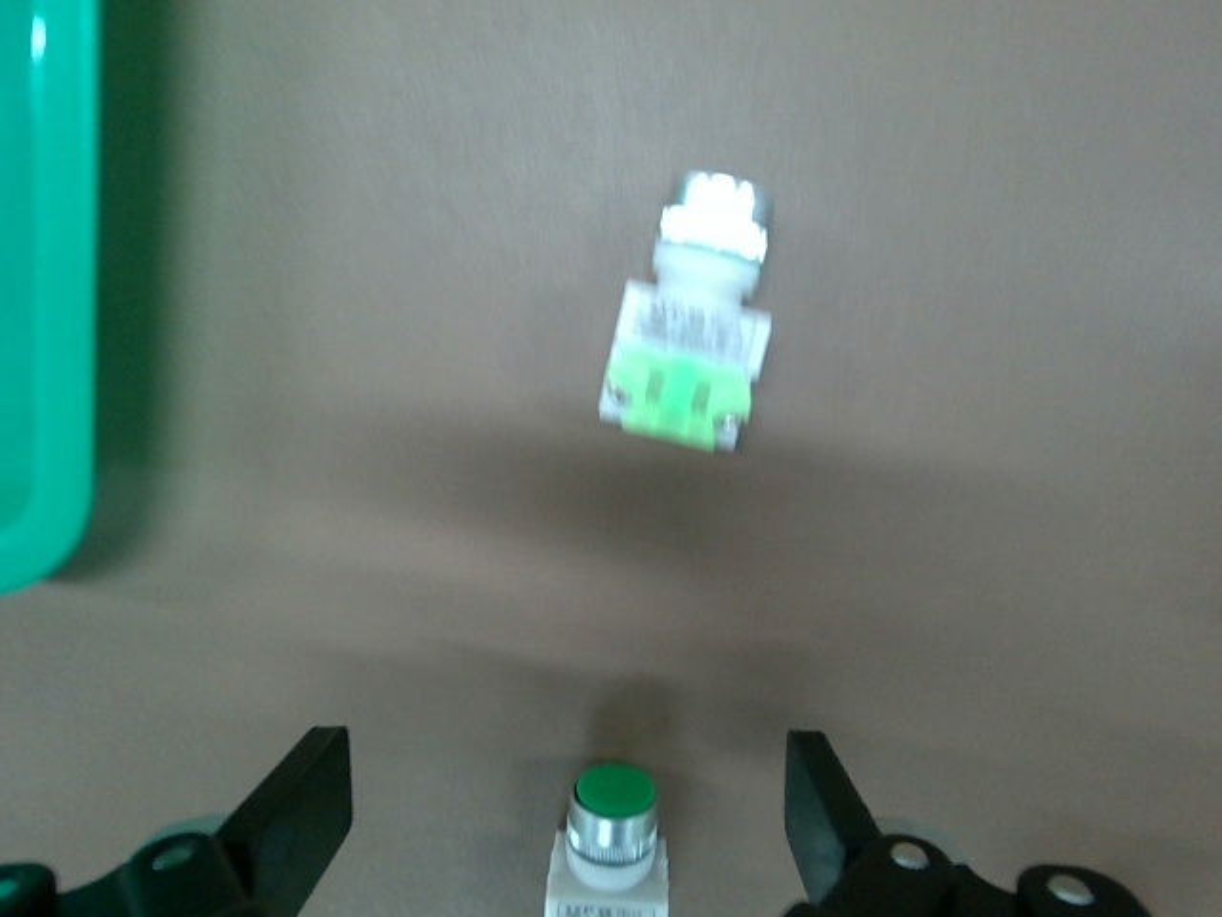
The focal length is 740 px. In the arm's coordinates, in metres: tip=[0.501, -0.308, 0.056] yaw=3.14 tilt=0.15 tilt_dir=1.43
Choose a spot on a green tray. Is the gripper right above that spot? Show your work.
Green tray: at (48, 37)
Where the gripper would land: (587, 622)
Gap right in the picture ≈ -0.112 m
Gap up in the picture ≈ 0.155 m
Picture right, in the arm's axes = (cos(yaw), sin(yaw)) = (cos(3.14), sin(3.14)) = (-1.000, 0.002)
Picture up, in the arm's axes = (-sin(yaw), cos(yaw)) = (-0.002, -1.000)
Move = gap right * picture right + gap up * picture up = -0.112 * (-1.000, 0.002) + 0.155 * (-0.002, -1.000) = (0.112, -0.155) m
Goal = tip + move = (0.501, -0.308) + (0.112, -0.155) = (0.613, -0.463) m
Length of the move = sqrt(0.112^2 + (-0.155)^2) = 0.191 m
Lined up (within 0.02 m)? 0.191 >= 0.02, so no
